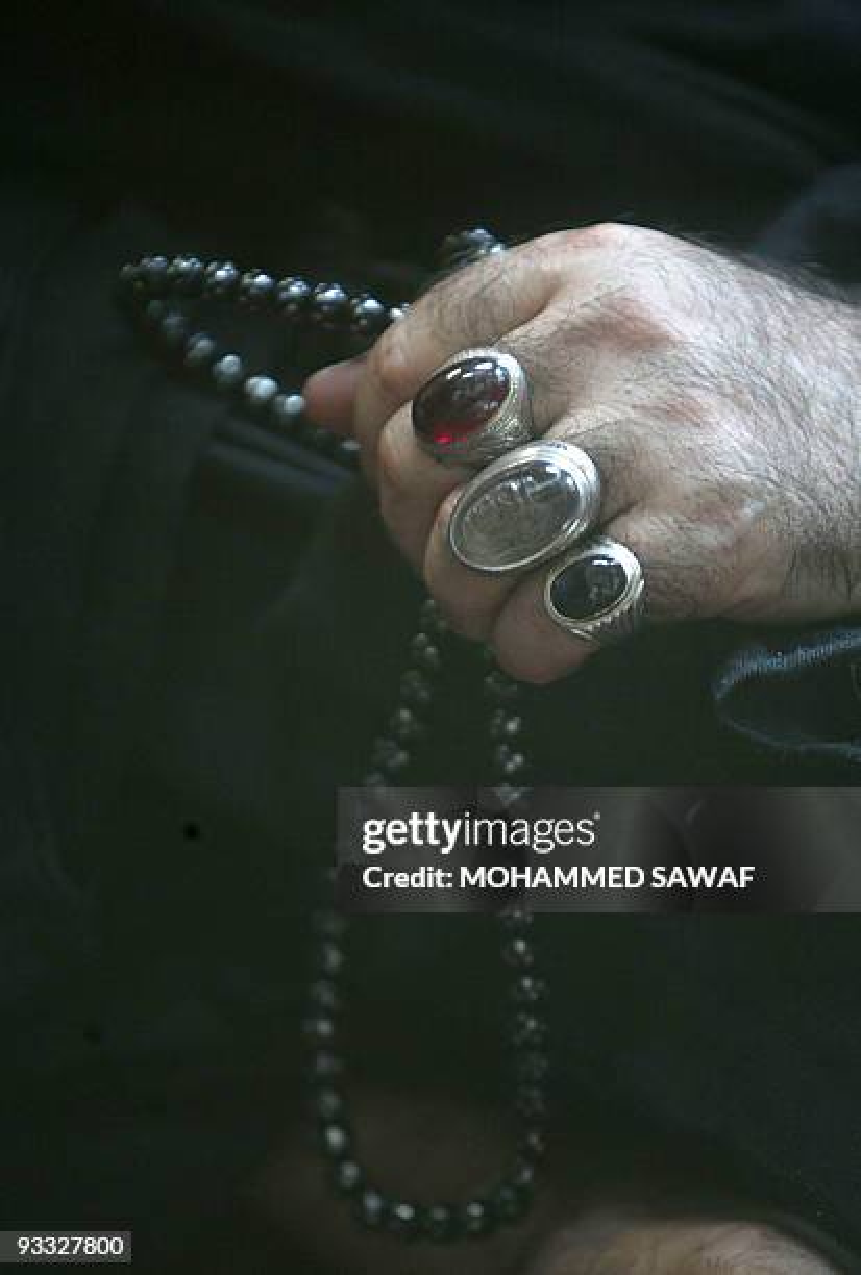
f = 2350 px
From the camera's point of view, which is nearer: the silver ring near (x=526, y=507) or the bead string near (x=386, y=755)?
the silver ring
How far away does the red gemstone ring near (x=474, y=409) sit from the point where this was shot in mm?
roughly 417 mm
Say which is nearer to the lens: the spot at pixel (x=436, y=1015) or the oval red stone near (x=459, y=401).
the oval red stone near (x=459, y=401)
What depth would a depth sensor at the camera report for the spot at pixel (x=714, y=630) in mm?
roughly 453 mm
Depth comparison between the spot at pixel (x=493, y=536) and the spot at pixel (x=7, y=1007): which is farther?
the spot at pixel (x=7, y=1007)
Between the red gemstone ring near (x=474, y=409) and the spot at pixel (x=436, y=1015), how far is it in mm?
roughly 141 mm
